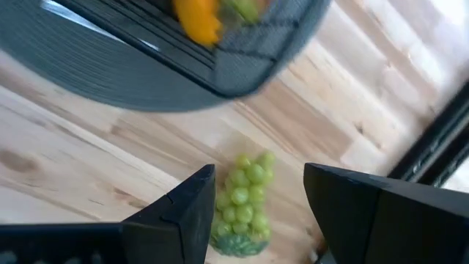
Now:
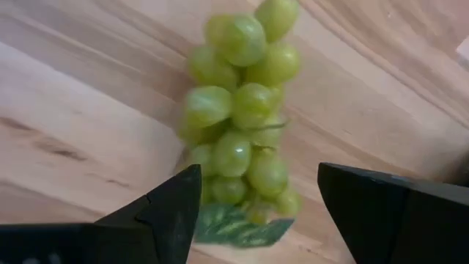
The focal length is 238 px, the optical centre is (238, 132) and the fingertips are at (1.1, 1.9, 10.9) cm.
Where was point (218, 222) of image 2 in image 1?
[237, 243]
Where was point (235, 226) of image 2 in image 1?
[244, 245]
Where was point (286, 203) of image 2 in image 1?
[266, 233]
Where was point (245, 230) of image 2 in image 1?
[248, 246]
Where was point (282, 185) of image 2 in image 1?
[265, 226]
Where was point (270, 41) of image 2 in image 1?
[263, 168]
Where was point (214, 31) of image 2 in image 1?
[241, 161]
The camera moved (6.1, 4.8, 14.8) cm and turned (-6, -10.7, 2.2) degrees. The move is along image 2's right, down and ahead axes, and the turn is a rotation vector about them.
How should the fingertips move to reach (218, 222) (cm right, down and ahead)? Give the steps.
Same point in image 1: (237, 243)
Lens distortion: small
Without the rotation = (237, 243) rotated by (6, 10.7, -2.2) degrees = (285, 215)
Parallax in x = 285 - 218 = 67 px
Pixels from centre = 285 - 238 = 47 px
Depth = (focal length * move right - pixels from centre * move ahead) / parallax = (238 * 6.1 - 47 * 14.8) / 67 = (1451.8 - 695.6) / 67 = 756.2 / 67 = 11.3 cm
Right of the camera = (x - centre x) * depth / focal length = (218 - 238) * 11.3 / 238 = -0.9 cm
Down from the camera = (y - centre y) * depth / focal length = (222 - 132) * 11.3 / 238 = 4.3 cm
From the fingertips = (right, down, depth) - fingertips = (-0.9, 4.3, 11.3) - (1.1, 1.9, 10.9) = (-2.0, 2.4, 0.4) cm
Is that point where the fingertips would close? no
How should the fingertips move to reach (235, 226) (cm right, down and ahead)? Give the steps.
Same point in image 1: (244, 245)
Lens distortion: small
Without the rotation = (244, 245) rotated by (6, 10.7, -2.2) degrees = (292, 217)
Parallax in x = 292 - 235 = 57 px
Pixels from centre = 292 - 238 = 54 px
Depth = (focal length * move right - pixels from centre * move ahead) / parallax = (238 * 6.1 - 54 * 14.8) / 57 = (1451.8 - 799.2) / 57 = 652.6 / 57 = 11.4 cm
Right of the camera = (x - centre x) * depth / focal length = (235 - 238) * 11.4 / 238 = -0.1 cm
Down from the camera = (y - centre y) * depth / focal length = (226 - 132) * 11.4 / 238 = 4.5 cm
From the fingertips = (right, down, depth) - fingertips = (-0.1, 4.5, 11.4) - (1.1, 1.9, 10.9) = (-1.2, 2.6, 0.5) cm
Is that point where the fingertips would close? no
